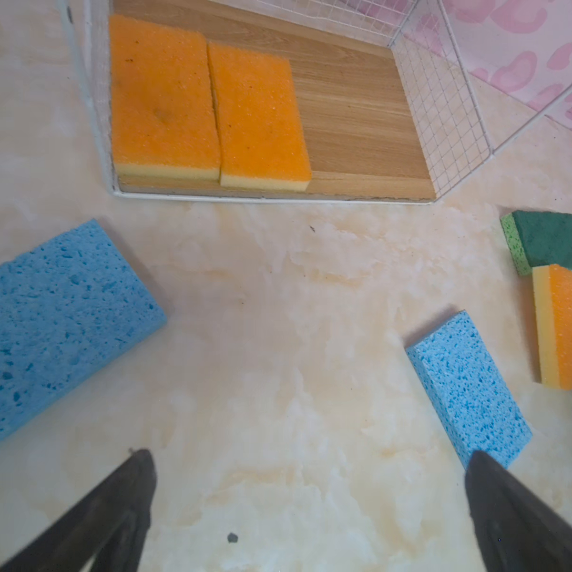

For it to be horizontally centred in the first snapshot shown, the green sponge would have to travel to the left.
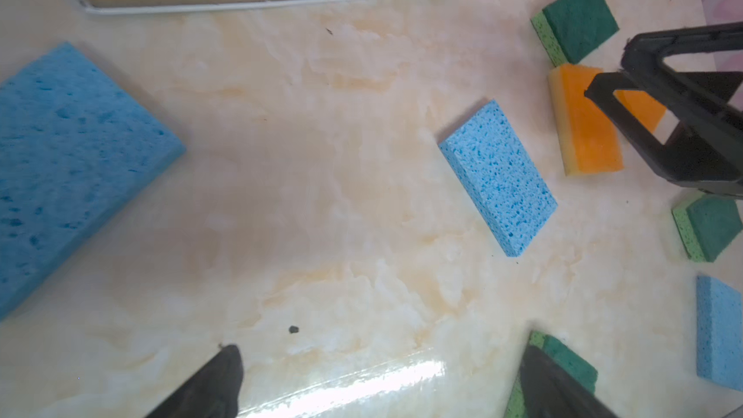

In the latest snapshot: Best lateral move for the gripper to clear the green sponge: left.
